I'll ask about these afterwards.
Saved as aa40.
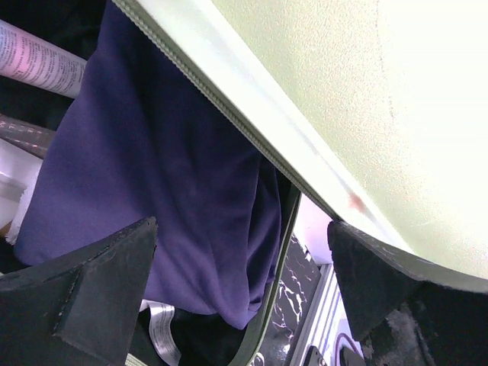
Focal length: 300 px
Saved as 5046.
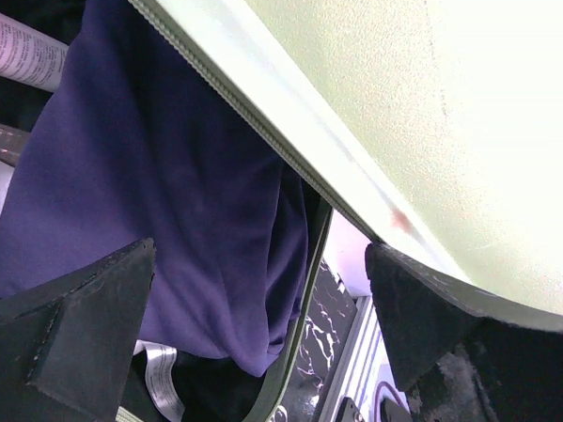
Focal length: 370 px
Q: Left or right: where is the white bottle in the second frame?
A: Left.
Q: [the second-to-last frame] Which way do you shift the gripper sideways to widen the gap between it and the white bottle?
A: Right.
